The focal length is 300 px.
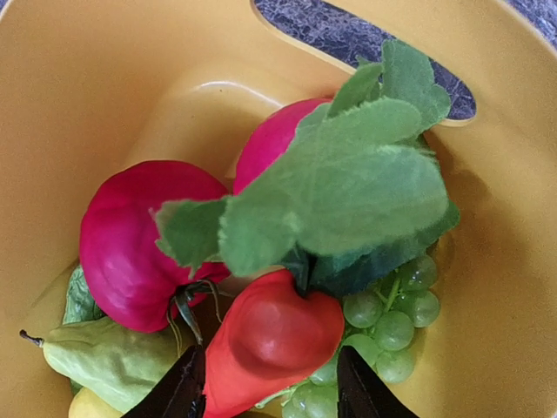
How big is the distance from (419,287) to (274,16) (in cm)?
13.0

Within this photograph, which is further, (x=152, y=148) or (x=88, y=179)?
(x=152, y=148)

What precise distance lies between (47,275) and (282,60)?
17.1 cm

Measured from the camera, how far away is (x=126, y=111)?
0.442 feet

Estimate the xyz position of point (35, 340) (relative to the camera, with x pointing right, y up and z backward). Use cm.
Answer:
(-13.0, -7.2, -11.9)

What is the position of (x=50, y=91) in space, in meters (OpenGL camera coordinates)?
(-0.085, 0.045, -0.087)

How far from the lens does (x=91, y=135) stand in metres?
0.122

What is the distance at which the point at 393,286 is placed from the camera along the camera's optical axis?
0.419 feet

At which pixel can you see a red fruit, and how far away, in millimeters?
[130,244], 101 millimeters

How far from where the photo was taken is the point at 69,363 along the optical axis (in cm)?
11.4

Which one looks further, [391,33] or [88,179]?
[88,179]

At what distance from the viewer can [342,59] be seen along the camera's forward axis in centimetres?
9.7

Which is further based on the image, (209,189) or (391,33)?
(209,189)

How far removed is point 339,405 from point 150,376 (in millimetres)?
88

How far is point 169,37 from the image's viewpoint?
0.112m

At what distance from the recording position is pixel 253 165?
11.6cm

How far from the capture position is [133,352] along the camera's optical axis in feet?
0.401
